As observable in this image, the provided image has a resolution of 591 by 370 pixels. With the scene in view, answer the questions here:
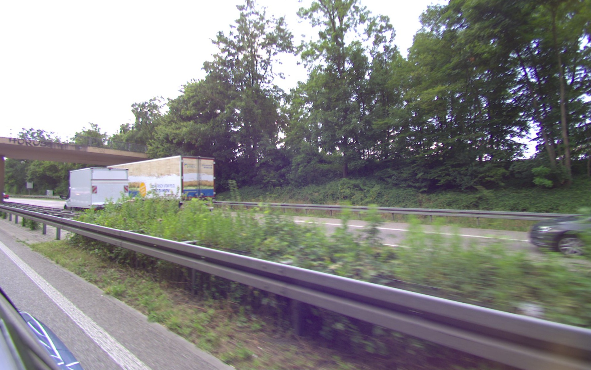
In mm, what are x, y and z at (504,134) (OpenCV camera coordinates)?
(12812, -2883, 18416)

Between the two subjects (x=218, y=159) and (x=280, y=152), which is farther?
(x=280, y=152)

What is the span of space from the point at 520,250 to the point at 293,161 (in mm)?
18804

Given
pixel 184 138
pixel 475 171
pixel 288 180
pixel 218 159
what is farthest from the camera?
pixel 184 138

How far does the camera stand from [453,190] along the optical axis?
19083mm

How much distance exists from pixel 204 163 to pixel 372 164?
489 inches

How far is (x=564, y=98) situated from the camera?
585 inches

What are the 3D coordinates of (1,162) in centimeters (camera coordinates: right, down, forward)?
(-2696, -198, 2858)

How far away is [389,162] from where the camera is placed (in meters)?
25.6

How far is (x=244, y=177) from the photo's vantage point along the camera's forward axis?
105ft

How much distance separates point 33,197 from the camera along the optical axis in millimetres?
74530

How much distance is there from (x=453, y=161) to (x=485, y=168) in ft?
5.76

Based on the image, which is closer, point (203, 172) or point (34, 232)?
point (34, 232)

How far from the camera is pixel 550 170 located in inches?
590

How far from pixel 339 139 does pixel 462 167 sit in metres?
8.74

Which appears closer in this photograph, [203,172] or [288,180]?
[203,172]

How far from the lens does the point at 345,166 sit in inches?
992

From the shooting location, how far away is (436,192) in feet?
63.8

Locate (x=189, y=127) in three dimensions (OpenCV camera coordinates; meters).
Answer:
(-9.30, -5.06, 28.26)

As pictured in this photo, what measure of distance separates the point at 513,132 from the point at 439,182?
5.31 meters

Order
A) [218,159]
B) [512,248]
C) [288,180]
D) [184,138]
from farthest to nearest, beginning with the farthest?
[184,138]
[288,180]
[218,159]
[512,248]

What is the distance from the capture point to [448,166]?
18.4 metres

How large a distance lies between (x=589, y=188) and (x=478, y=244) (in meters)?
10.2
